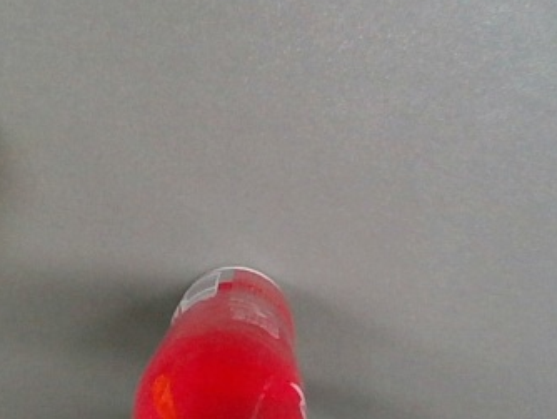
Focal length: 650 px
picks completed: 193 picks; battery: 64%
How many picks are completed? 193 picks have been completed.
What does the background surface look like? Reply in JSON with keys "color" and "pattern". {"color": "grey", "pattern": "plain"}
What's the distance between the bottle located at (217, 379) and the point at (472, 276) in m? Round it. 0.17 metres
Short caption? Red container on a grey surface
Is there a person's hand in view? No, there is no hand in view.
